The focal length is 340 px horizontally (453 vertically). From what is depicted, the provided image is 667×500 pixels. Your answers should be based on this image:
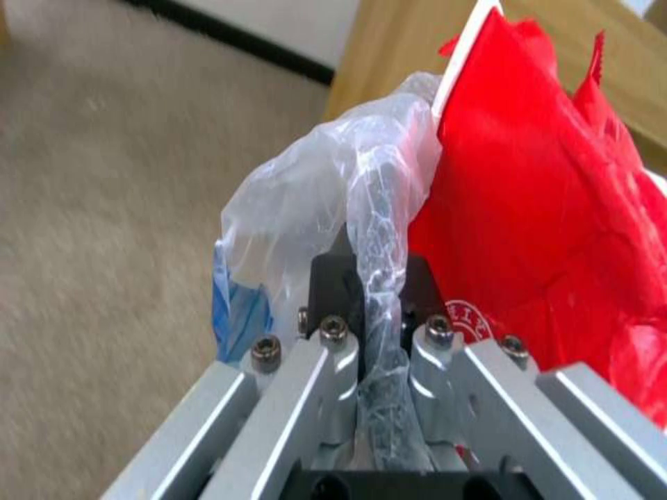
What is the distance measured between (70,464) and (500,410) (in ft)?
1.55

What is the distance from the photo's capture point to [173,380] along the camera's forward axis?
46.5cm

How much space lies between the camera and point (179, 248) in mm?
579

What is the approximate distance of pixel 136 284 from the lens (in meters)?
0.52

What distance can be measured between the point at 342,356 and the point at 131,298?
0.51 metres

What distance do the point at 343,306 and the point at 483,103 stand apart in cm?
9.4

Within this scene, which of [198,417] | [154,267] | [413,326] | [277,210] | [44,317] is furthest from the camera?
[154,267]

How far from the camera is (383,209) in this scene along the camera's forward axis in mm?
113

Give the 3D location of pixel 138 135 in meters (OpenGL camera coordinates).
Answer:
(-0.391, 0.177, -0.676)

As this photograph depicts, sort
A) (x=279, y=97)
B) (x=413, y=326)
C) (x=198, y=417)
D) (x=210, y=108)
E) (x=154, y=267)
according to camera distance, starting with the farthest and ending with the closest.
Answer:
(x=279, y=97) > (x=210, y=108) > (x=154, y=267) > (x=413, y=326) > (x=198, y=417)

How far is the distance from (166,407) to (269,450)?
17.77 inches

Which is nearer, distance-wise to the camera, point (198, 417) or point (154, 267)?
point (198, 417)

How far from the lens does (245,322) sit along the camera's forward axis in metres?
0.17

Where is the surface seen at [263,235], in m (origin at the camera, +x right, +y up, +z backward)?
(-0.034, 0.006, -0.166)

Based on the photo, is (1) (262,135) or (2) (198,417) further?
(1) (262,135)

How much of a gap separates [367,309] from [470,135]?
85mm

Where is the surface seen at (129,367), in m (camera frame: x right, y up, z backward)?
(-0.274, -0.115, -0.452)

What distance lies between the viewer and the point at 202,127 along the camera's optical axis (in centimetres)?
77.0

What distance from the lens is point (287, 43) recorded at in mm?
1066

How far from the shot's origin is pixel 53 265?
1.568 feet

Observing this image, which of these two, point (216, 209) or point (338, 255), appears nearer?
point (338, 255)

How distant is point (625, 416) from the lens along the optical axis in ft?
0.23

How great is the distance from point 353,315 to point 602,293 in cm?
11.3
